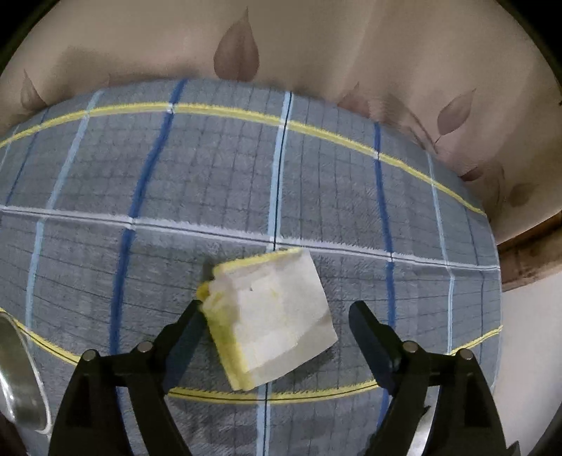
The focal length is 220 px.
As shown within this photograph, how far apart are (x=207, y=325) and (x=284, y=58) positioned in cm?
21.8

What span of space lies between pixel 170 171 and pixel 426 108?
280 millimetres

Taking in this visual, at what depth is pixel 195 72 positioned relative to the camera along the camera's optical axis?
0.149 m

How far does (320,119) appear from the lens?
0.177 meters

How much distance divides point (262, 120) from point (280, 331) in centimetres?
16.2

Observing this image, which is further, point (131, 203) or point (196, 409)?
point (131, 203)

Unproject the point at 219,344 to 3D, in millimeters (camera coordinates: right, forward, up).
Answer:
(-33, 109, -58)

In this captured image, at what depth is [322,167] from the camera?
0.170 metres

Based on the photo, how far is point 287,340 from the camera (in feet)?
0.377

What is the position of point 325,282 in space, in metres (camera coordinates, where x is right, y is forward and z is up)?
(0.033, 0.144, -0.028)

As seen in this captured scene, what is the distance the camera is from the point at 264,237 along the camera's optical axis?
143 millimetres

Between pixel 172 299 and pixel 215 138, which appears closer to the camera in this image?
pixel 172 299

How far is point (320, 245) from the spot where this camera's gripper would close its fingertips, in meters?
0.049

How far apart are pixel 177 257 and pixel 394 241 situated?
0.174 m

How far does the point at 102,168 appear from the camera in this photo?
124 millimetres

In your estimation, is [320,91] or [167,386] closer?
[167,386]

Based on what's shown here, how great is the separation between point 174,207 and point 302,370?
138mm

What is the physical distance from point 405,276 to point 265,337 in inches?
5.23

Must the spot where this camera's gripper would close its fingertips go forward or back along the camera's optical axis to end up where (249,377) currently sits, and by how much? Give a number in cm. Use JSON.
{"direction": "back", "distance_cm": 2.8}

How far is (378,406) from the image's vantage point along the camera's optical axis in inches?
4.86

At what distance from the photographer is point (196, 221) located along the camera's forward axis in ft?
0.442

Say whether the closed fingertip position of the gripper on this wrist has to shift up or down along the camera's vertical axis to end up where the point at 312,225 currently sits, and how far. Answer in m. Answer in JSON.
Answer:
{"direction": "up", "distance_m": 0.047}

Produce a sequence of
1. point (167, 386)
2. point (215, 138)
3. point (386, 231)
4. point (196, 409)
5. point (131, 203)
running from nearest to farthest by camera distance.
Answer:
point (167, 386), point (196, 409), point (131, 203), point (215, 138), point (386, 231)

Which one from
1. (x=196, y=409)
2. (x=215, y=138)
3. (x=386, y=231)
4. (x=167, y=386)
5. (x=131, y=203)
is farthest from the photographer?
(x=386, y=231)

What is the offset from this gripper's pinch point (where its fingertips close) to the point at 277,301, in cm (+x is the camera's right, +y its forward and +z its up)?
(0.1, -1.1, 0.1)

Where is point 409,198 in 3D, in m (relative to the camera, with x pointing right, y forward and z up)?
(0.140, 0.193, 0.046)

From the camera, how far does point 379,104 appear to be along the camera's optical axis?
187 millimetres
